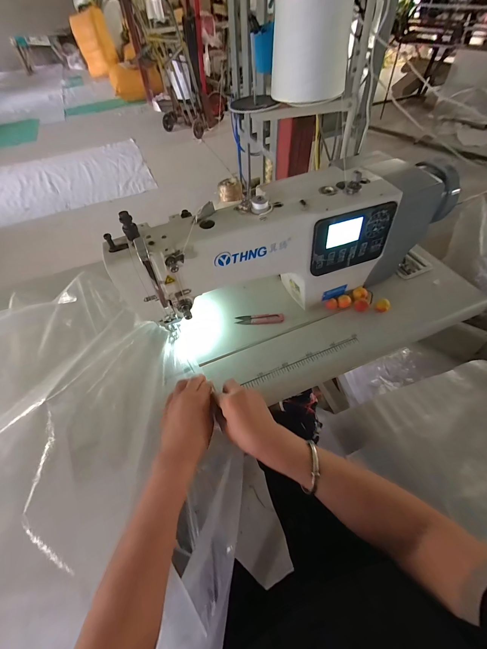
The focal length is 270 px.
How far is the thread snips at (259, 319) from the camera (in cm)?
56.3
